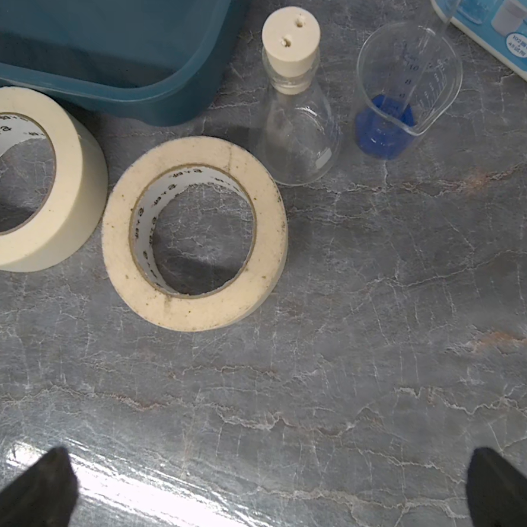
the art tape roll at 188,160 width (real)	118 millimetres.
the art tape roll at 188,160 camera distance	260 millimetres.
